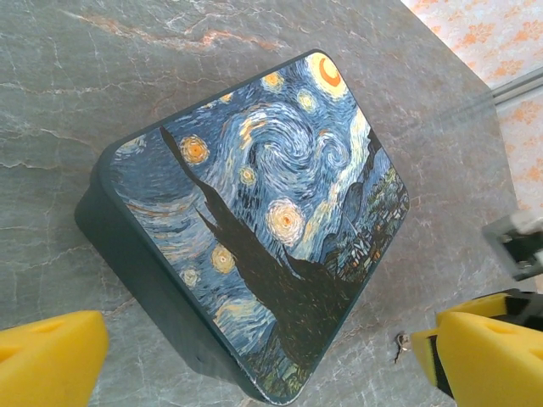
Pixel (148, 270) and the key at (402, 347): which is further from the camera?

key at (402, 347)

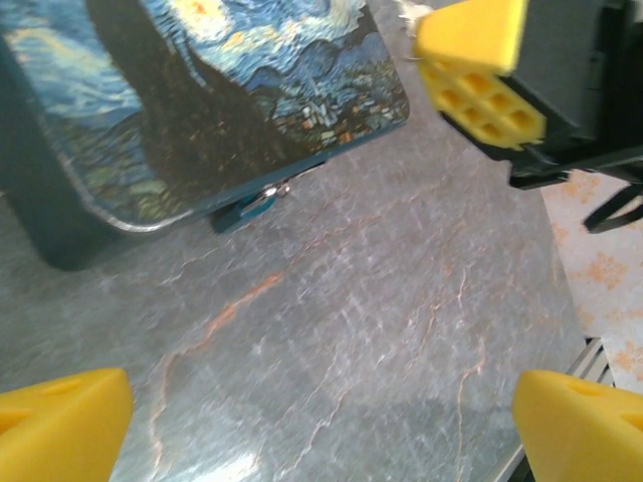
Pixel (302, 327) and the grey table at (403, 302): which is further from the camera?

grey table at (403, 302)

